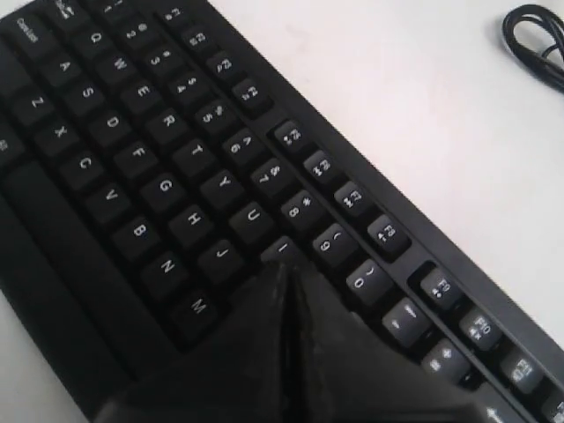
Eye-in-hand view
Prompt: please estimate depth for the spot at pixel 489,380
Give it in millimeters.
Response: Somewhere near 155 millimeters.

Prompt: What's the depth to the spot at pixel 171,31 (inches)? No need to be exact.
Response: Approximately 8 inches.

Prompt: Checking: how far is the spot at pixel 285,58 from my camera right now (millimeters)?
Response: The depth is 232 millimeters.

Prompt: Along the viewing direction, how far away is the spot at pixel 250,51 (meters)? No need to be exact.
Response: I'd estimate 0.20 meters.

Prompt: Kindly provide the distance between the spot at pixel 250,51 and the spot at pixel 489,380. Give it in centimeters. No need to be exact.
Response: Straight line: 17 centimeters.

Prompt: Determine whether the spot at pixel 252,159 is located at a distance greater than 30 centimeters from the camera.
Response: nope

